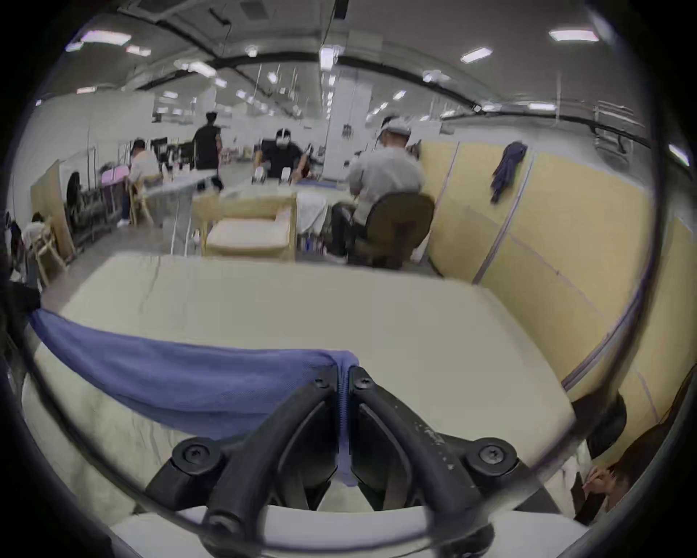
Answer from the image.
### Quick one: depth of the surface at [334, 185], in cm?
Roughly 242.2 cm from the viewpoint.

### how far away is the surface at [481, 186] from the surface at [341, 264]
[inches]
Estimated: 53.6 in.

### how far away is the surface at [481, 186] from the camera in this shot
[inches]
53.3 in or so.

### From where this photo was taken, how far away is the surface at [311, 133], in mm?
Looks like 5329 mm.

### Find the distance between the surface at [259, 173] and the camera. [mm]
Approximately 2100 mm.

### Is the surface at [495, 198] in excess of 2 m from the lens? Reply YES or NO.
NO

